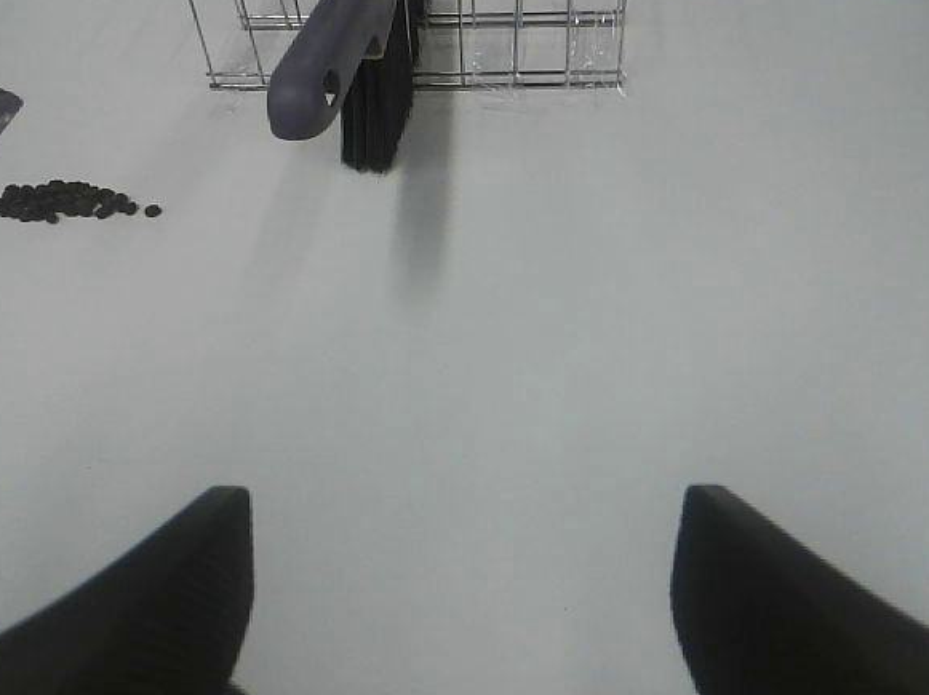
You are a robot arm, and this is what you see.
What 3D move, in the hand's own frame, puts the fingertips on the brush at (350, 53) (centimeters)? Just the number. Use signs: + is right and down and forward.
-4.7, -6.1, 30.6
